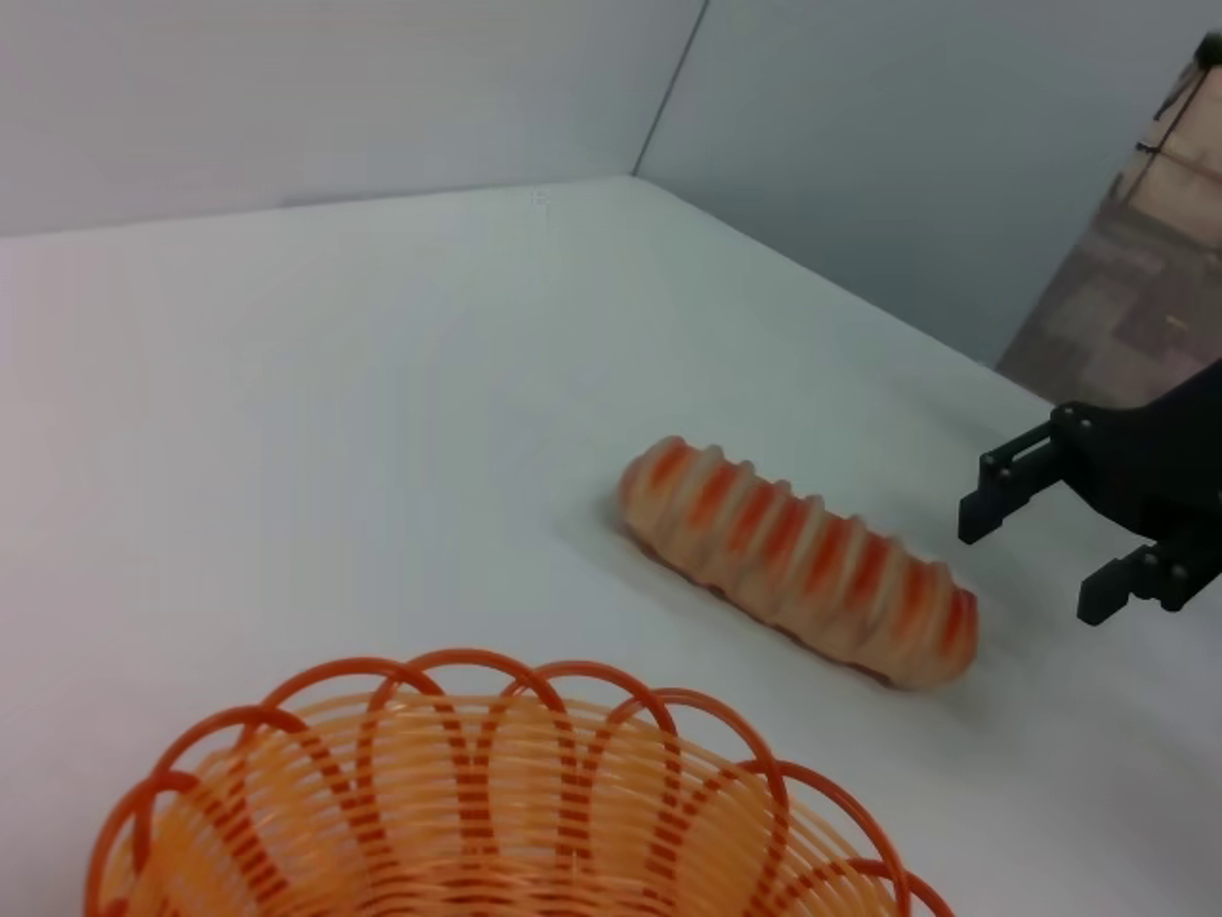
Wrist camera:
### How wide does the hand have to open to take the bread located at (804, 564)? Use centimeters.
roughly 5.1 centimeters

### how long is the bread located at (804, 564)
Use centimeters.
roughly 14.2 centimeters

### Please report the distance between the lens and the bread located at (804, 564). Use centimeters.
roughly 41.6 centimeters

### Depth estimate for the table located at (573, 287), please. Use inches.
roughly 25.3 inches

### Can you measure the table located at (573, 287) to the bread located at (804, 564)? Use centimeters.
roughly 27.8 centimeters

